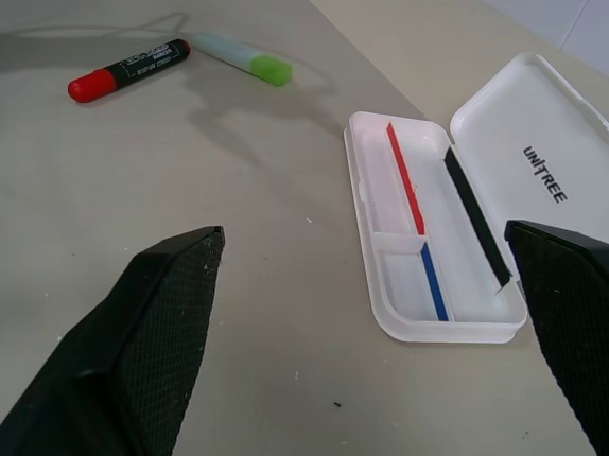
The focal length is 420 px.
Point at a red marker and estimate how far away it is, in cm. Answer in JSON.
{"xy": [128, 69], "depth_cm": 32.4}
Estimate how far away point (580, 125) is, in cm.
25.8
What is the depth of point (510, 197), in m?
0.285
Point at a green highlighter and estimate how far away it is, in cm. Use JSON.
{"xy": [243, 56], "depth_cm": 37.3}
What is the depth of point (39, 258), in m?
0.210
